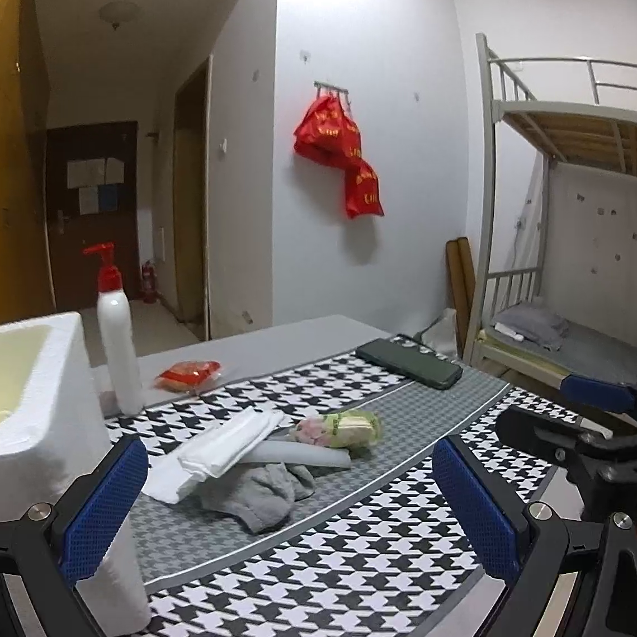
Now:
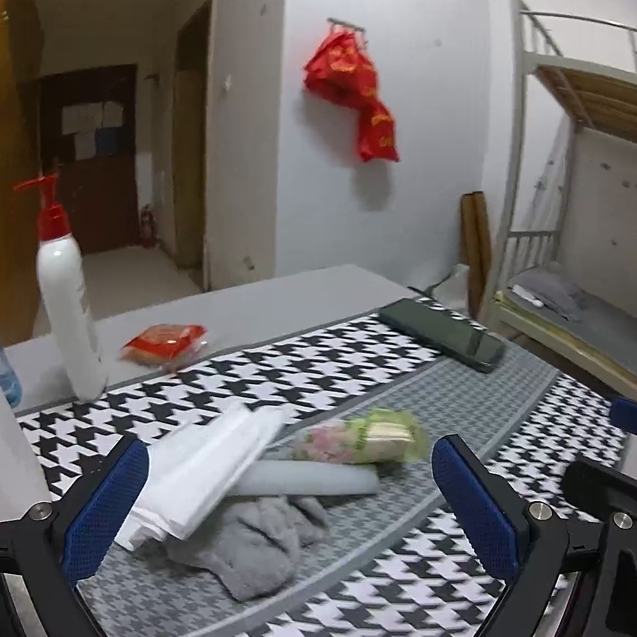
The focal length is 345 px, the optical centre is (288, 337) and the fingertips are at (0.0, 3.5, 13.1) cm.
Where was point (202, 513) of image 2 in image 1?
[227, 467]
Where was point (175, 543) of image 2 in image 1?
[209, 489]
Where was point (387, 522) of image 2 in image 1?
[358, 485]
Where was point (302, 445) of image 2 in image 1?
[295, 432]
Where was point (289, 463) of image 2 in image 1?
[286, 442]
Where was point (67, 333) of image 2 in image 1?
[121, 364]
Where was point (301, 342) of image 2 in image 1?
[294, 374]
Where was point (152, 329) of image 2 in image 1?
[179, 364]
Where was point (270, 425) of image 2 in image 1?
[272, 420]
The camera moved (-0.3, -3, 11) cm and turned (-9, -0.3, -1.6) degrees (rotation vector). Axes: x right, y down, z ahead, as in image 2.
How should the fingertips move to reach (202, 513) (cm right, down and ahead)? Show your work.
In image 1: (227, 467)
Lens distortion: too large to triangulate
Depth by eye ≈ 14.7 cm
Right of the camera ≈ -4.2 cm
Down from the camera ≈ 8.5 cm
From the fingertips = (right, down, depth) - fingertips = (-4.2, 8.5, 14.7) - (0.0, 3.5, 13.1) = (-4.2, 5.0, 1.6) cm
If I closed now, would that point be between the fingertips? no
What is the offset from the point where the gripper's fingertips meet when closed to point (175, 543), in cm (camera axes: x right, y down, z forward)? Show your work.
In image 1: (209, 489)
Lens distortion: too large to triangulate
Depth by eye ≈ 16.3 cm
Right of the camera ≈ -6.4 cm
Down from the camera ≈ 11.7 cm
From the fingertips = (right, down, depth) - fingertips = (-6.4, 11.7, 16.3) - (0.0, 3.5, 13.1) = (-6.4, 8.2, 3.2) cm
If I closed now, would that point be between the fingertips? no
